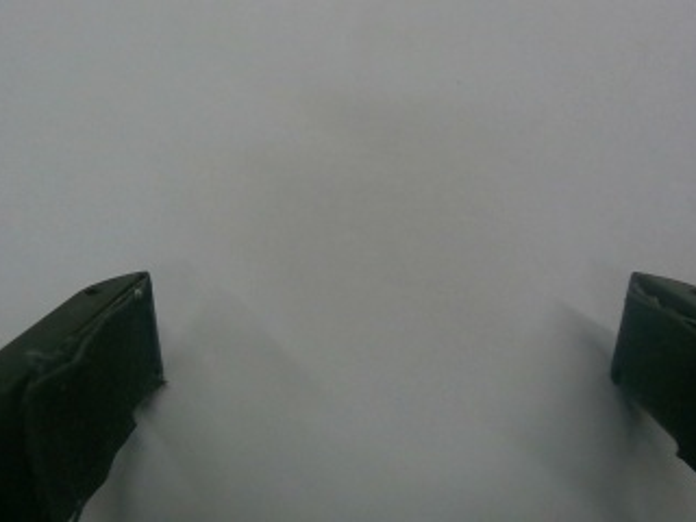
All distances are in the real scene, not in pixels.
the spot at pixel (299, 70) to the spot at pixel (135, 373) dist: 0.107 m.
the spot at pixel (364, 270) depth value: 0.124 m.
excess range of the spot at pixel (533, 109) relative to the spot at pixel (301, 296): 0.024 m.
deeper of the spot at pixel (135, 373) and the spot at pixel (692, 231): The spot at pixel (692, 231).
